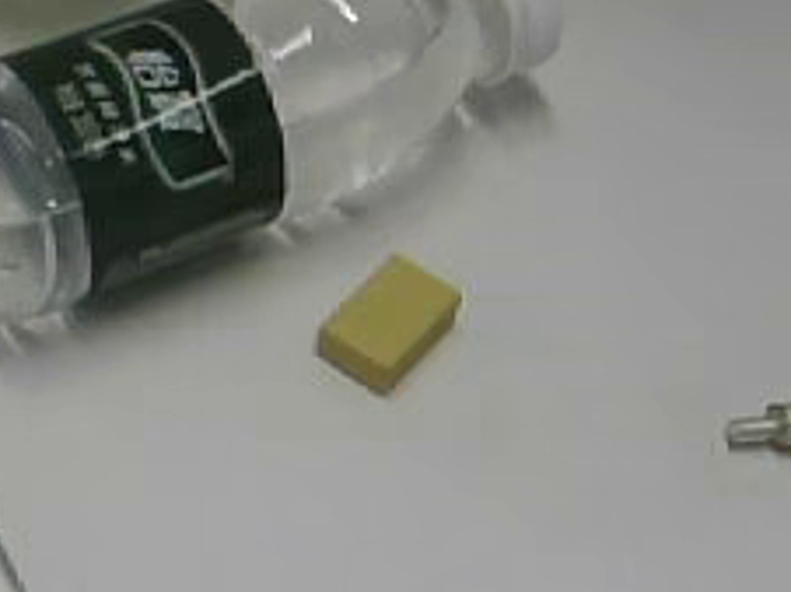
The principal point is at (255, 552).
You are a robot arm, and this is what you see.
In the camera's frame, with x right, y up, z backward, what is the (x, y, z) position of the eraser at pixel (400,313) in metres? (0.035, 0.057, -0.420)
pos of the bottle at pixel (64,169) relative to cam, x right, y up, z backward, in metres (-0.042, 0.084, -0.383)
